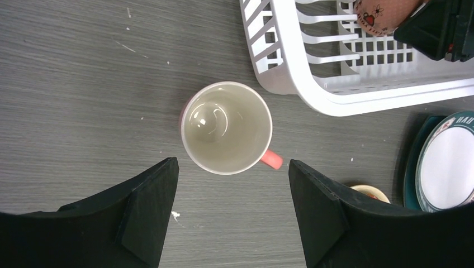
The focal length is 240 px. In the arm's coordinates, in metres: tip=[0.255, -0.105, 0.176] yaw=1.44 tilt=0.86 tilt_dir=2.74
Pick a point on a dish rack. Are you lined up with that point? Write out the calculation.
Dish rack: at (390, 78)
Where the gripper would land if lowered vertically: (195, 142)
Error right in the image ≈ 0.296 m
Error up in the image ≈ 0.094 m
Image right, in the arm's axes = (cos(yaw), sin(yaw)) = (cos(1.44), sin(1.44)) = (0.130, 0.991)
Image up, in the arm's axes = (-sin(yaw), cos(yaw)) = (-0.991, 0.130)
Move = error right × image right + error up × image up = 0.296 × (0.130, 0.991) + 0.094 × (-0.991, 0.130) = (-0.055, 0.306) m
Goal = tip + move = (0.255, -0.105) + (-0.055, 0.306) = (0.200, 0.201) m
Length of the move = √((-0.055)² + 0.306²) = 0.311 m
Lined up (within 0.02 m)? 0.311 ≥ 0.02, so no
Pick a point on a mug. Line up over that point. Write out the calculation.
Mug: at (226, 125)
Where the gripper would land if lowered vertically: (195, 142)
Error right in the image ≈ 0.039 m
Error up in the image ≈ 0.020 m
Image right, in the arm's axes = (cos(yaw), sin(yaw)) = (cos(1.44), sin(1.44)) = (0.130, 0.991)
Image up, in the arm's axes = (-sin(yaw), cos(yaw)) = (-0.991, 0.130)
Move = error right × image right + error up × image up = 0.039 × (0.130, 0.991) + 0.020 × (-0.991, 0.130) = (-0.015, 0.041) m
Goal = tip + move = (0.255, -0.105) + (-0.015, 0.041) = (0.240, -0.064) m
Length of the move = √((-0.015)² + 0.041²) = 0.044 m
Lined up before the move (within 0.02 m)? 0.044 ≥ 0.02, so no
